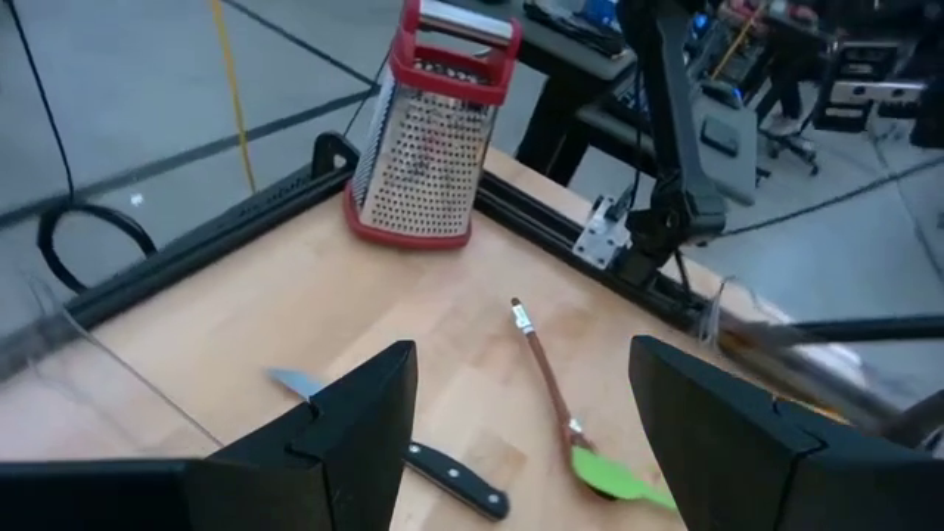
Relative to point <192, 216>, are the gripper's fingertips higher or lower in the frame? Lower.
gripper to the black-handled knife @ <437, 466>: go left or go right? Left.
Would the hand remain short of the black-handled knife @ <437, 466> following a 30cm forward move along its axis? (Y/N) N.
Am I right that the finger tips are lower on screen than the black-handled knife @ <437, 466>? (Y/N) N.
